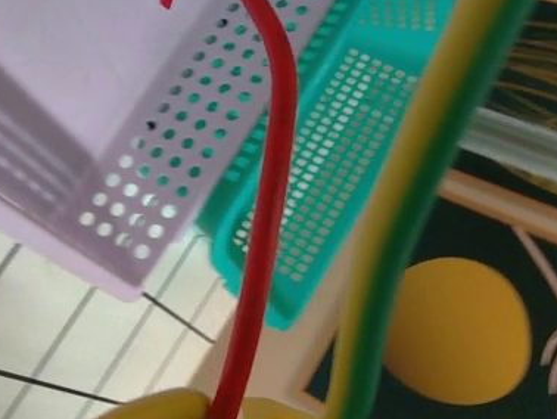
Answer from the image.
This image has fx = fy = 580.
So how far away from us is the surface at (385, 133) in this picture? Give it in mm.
614
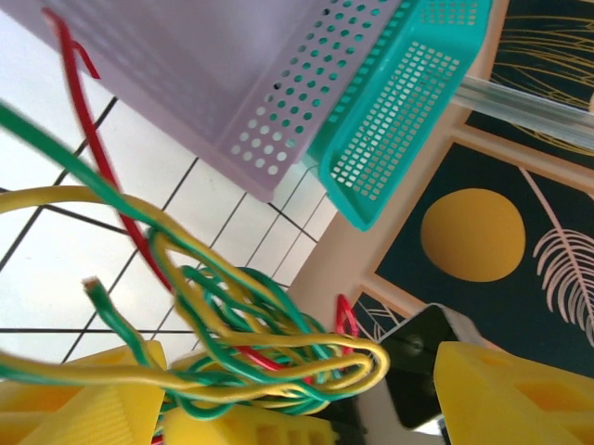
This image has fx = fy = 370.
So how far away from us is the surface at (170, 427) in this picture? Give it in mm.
110
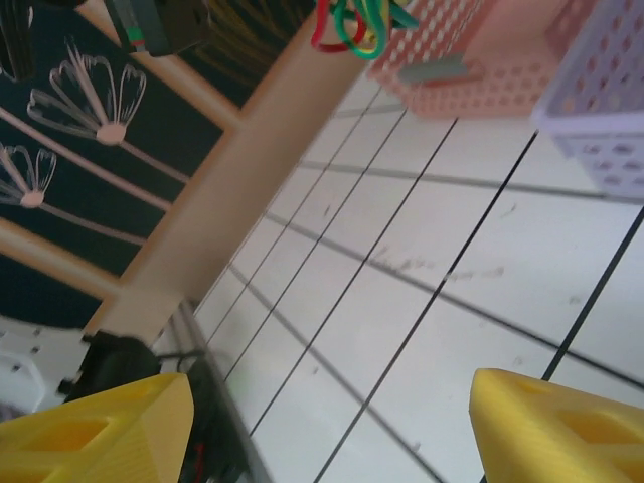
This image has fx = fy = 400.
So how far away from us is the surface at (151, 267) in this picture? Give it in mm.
676
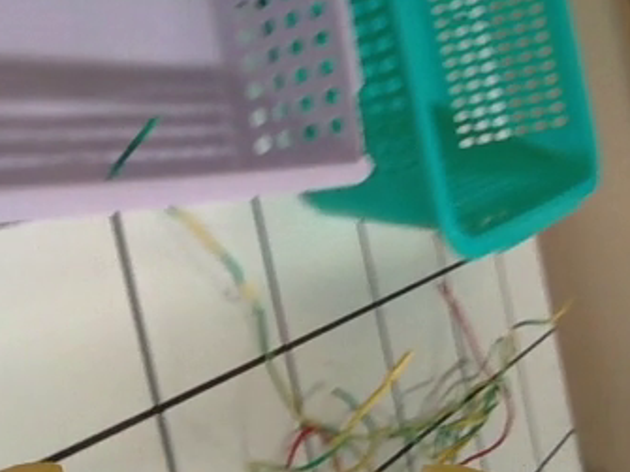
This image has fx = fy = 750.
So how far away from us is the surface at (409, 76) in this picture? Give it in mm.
360
